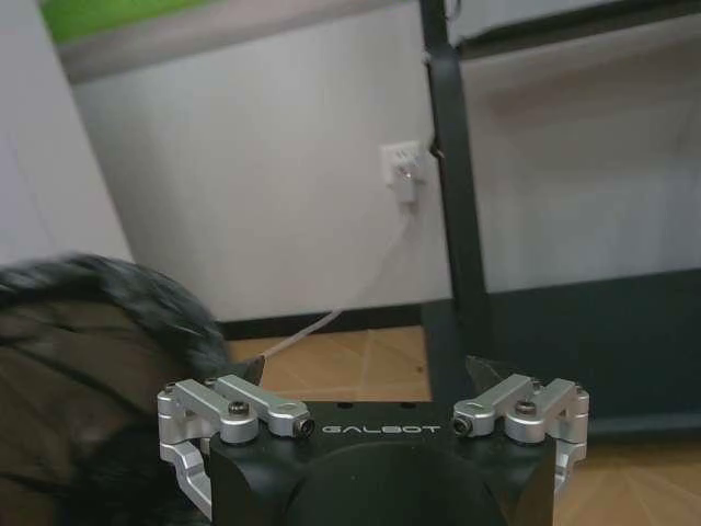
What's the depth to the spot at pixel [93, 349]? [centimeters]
29.8 cm
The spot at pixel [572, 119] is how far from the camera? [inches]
32.9 in
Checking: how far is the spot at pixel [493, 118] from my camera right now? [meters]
0.857 m
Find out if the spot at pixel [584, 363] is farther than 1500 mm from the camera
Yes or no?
no
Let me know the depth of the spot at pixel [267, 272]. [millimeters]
1065 mm
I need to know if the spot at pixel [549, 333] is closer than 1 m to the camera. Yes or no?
yes
